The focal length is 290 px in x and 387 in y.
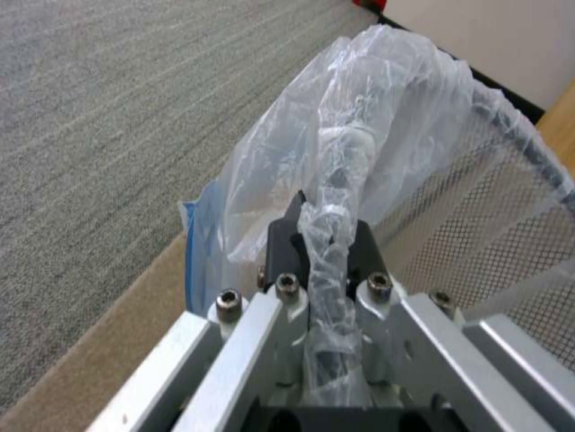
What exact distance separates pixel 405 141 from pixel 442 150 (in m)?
0.031

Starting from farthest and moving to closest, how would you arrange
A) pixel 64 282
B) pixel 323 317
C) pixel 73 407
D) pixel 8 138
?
pixel 8 138
pixel 64 282
pixel 73 407
pixel 323 317

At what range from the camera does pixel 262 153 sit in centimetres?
14.9

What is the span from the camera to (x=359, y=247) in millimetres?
115

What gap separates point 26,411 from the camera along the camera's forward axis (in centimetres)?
30.4

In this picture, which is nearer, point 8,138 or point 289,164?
point 289,164

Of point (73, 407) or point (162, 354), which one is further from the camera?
point (73, 407)

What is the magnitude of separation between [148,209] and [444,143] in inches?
17.43

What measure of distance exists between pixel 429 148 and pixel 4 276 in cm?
49.4

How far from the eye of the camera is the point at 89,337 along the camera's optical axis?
353 mm

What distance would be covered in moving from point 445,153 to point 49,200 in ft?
1.738

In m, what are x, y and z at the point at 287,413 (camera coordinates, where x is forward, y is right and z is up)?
(0.062, 0.000, -0.032)

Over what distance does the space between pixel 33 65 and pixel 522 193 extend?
2.640ft

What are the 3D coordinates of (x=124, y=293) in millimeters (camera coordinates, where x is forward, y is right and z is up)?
(391, -222, -78)

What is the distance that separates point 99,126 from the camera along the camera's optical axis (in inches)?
21.33

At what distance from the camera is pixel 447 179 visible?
193mm

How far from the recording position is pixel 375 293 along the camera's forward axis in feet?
0.312

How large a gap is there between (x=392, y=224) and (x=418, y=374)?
0.137m

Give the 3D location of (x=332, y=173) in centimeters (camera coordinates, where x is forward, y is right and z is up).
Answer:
(11.8, 1.8, 1.3)

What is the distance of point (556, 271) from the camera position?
0.606 feet

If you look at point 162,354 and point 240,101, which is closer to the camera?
point 162,354

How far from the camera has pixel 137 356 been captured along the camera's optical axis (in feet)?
1.164

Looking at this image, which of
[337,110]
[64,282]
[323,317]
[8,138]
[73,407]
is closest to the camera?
[323,317]
